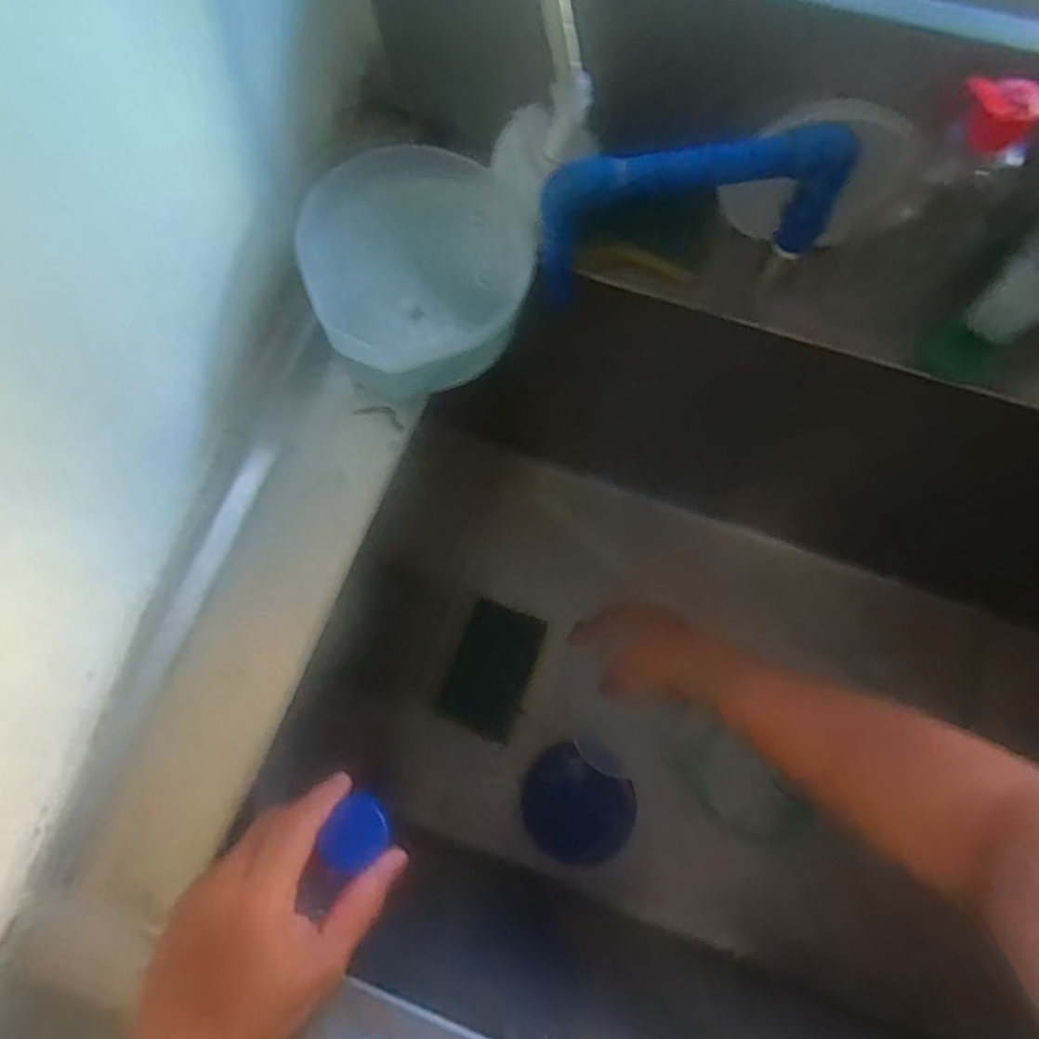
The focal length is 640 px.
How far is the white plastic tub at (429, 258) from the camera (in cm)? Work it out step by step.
Endpoints: (411, 144), (411, 400)
Actual size ~ 16.8 cm
Apparent size = 400 - 144 = 256 px
Depth = focal length * actual size / apparent size = 640 * 16.8 / 256 = 42.0 cm
